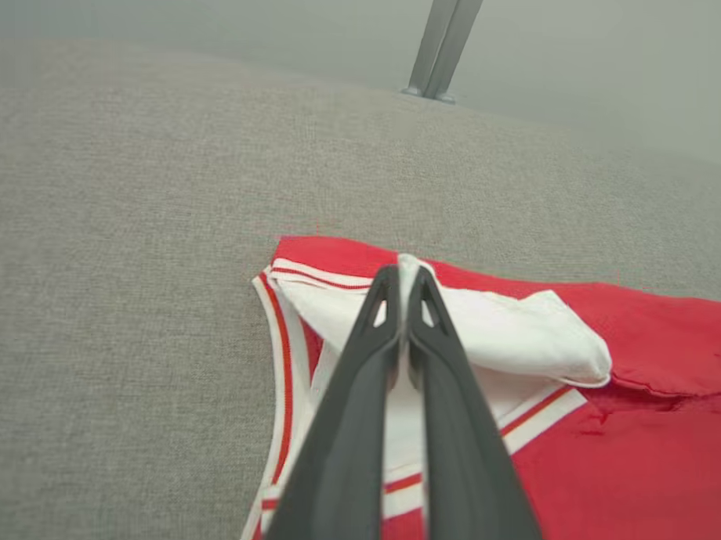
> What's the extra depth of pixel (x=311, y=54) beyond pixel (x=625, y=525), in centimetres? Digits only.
45.5
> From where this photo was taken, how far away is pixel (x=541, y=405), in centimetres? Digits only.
18.9
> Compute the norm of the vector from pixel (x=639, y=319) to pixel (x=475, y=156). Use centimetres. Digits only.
18.3
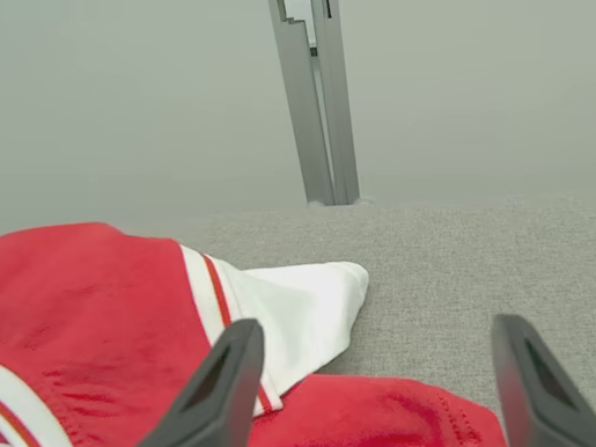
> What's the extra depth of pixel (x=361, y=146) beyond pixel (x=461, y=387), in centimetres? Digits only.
49.6
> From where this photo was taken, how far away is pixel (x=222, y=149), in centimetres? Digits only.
78.4
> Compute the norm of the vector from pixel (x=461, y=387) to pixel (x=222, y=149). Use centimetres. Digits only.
58.6
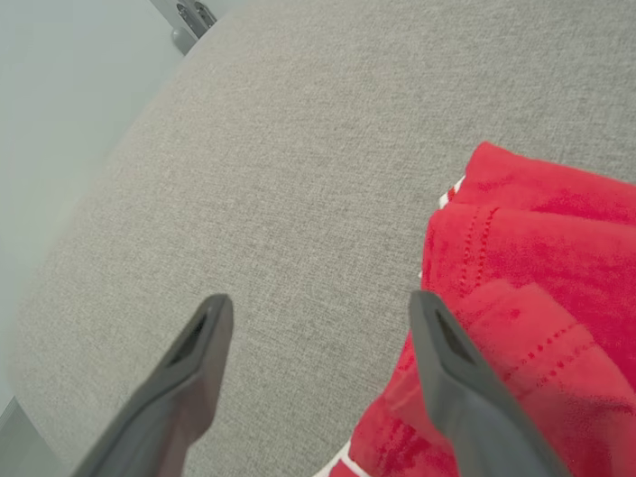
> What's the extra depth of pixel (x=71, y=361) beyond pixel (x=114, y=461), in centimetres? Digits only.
25.0
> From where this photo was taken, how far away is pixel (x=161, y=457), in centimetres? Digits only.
6.5
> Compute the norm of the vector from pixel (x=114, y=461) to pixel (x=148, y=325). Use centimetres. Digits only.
22.8
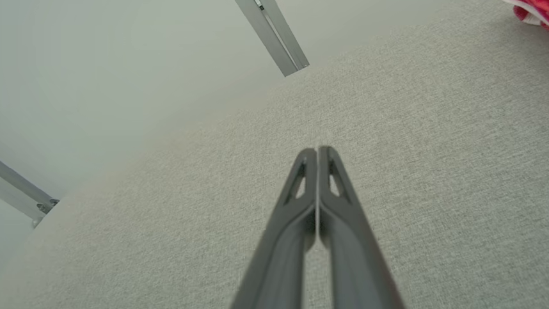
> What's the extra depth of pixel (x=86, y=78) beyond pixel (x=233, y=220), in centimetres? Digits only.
56.7
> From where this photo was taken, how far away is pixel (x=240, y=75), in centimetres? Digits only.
81.2
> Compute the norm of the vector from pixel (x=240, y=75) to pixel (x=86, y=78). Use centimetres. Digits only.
41.0
